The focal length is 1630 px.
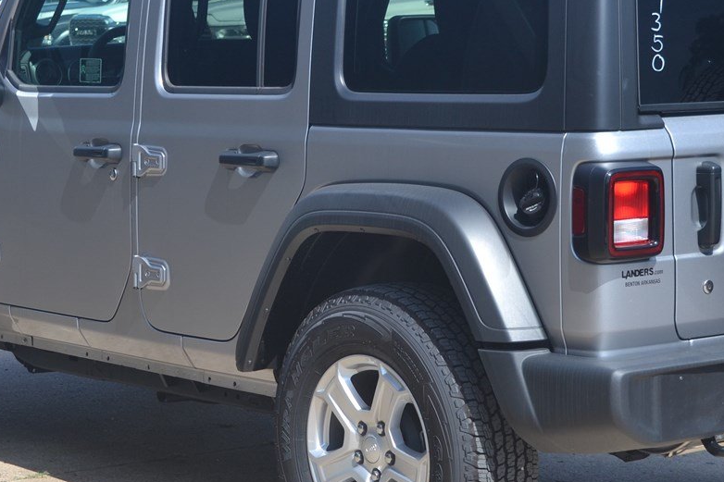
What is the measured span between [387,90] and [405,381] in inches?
32.5

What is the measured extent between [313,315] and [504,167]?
2.59 feet

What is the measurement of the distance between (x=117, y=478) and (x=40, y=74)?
1.48 m

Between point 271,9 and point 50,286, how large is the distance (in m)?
1.40

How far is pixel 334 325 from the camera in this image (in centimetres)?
450

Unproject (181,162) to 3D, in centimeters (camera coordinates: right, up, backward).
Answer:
(-57, 25, -513)

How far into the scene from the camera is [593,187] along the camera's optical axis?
3.92m

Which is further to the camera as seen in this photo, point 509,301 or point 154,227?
point 154,227

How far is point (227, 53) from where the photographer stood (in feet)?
16.7

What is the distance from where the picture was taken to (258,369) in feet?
16.3

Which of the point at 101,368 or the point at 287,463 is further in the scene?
the point at 101,368

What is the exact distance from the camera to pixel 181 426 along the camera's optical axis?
269 inches

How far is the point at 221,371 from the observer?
16.8ft

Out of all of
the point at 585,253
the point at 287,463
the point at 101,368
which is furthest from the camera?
the point at 101,368

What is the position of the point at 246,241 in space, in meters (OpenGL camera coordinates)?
(-0.35, 0.00, -4.90)

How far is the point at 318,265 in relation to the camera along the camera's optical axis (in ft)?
15.7

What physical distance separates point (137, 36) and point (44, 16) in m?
0.64

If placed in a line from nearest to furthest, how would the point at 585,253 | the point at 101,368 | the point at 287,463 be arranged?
1. the point at 585,253
2. the point at 287,463
3. the point at 101,368

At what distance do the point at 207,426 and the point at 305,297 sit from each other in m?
2.15

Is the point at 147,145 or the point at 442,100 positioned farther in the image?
the point at 147,145

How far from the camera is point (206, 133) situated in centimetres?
506

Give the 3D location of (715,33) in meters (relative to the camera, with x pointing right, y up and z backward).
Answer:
(0.92, 0.54, -4.21)

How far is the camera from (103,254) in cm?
546
